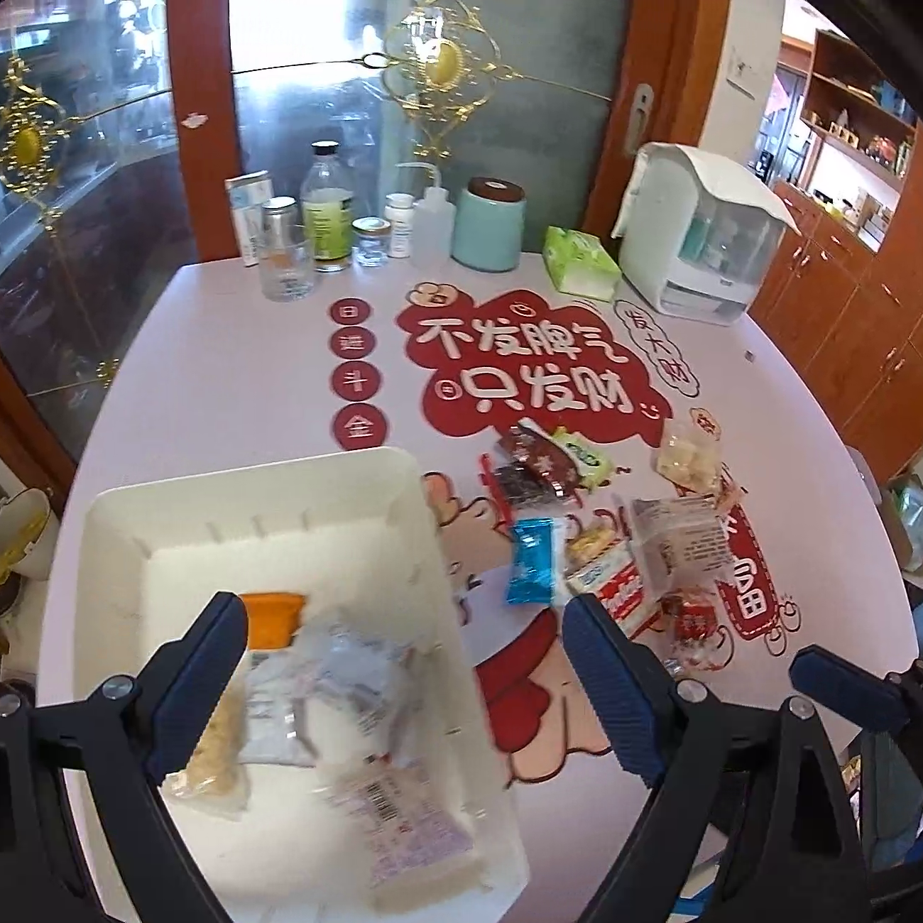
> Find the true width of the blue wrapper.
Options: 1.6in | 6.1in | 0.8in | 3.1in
1.6in
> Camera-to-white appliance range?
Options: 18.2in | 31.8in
18.2in
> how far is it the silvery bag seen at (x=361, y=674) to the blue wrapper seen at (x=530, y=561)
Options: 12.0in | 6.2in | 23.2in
6.2in
